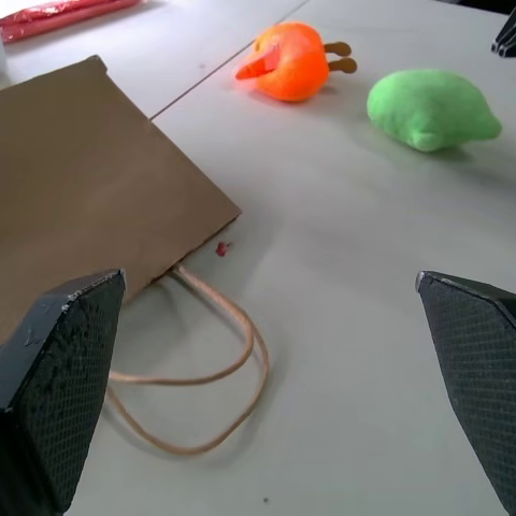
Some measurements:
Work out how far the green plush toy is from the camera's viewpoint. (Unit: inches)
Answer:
13.2 in.
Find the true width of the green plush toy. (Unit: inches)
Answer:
3.8 in.
